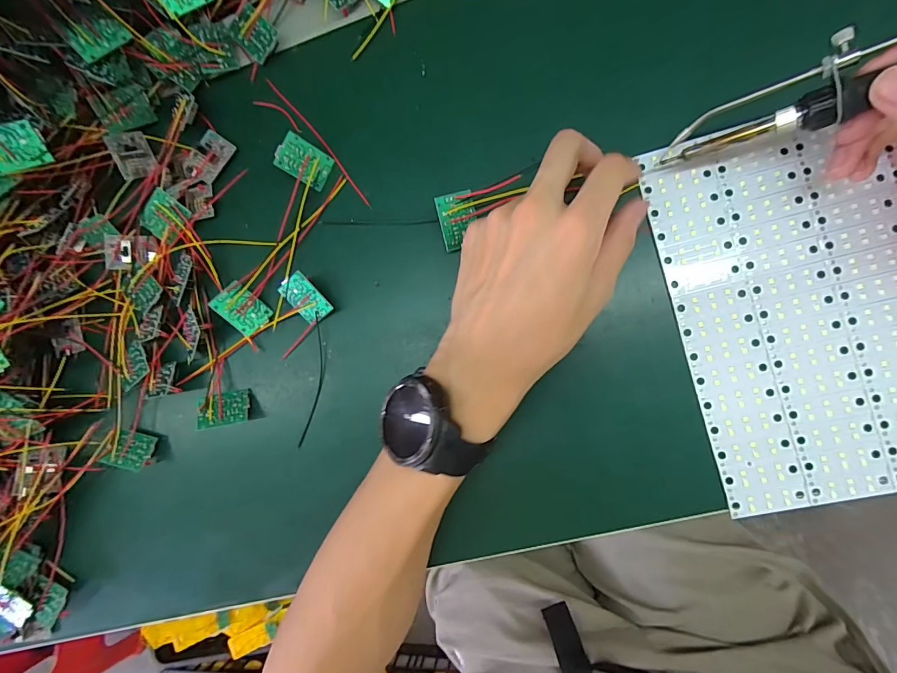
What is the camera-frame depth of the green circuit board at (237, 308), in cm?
29.9
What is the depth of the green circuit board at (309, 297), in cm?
29.2
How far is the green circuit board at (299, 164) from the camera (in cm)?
29.6
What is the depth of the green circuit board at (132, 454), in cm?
31.0
